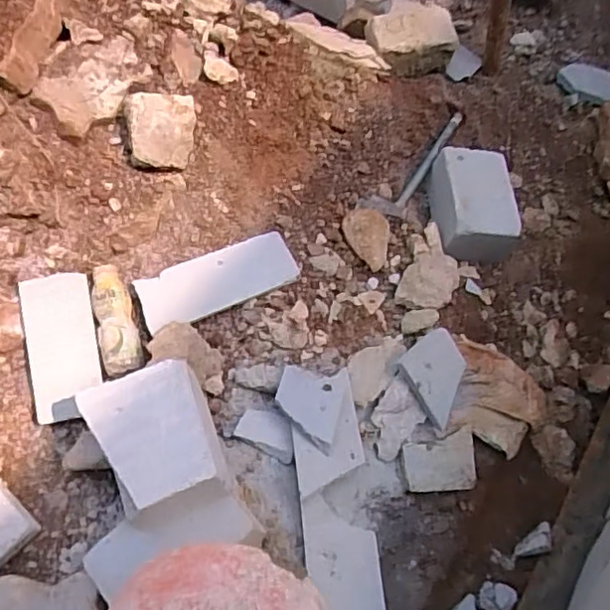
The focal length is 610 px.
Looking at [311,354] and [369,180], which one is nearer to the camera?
[311,354]

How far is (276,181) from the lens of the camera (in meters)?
1.18

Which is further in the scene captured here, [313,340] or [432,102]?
[432,102]

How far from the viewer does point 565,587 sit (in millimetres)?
918

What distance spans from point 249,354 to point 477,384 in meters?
0.40

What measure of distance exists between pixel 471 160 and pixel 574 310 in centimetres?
37.3

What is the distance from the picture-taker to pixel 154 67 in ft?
3.73

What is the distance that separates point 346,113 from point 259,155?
0.23 metres

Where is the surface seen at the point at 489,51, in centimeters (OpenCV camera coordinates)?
(47.4, -65.3, 157.1)

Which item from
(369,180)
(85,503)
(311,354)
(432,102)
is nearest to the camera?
(85,503)

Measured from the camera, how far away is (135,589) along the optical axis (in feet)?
1.51

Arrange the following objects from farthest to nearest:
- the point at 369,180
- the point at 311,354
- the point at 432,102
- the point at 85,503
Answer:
the point at 432,102 → the point at 369,180 → the point at 311,354 → the point at 85,503

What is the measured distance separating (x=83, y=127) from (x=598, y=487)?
1070mm

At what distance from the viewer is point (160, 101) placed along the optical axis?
1068 mm

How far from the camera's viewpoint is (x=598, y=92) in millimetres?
1567

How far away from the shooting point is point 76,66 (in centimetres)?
106.7

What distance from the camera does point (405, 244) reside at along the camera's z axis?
1.18 metres

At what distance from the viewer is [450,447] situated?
0.99 m

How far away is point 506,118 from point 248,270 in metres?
0.85

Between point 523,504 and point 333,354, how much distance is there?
0.42 meters

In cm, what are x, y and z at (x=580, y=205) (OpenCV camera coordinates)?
(62.2, -22.5, 137.7)

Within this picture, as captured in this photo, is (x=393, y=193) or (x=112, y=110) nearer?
(x=112, y=110)

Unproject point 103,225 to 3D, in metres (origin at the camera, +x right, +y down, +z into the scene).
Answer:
(-0.344, -0.137, 1.044)
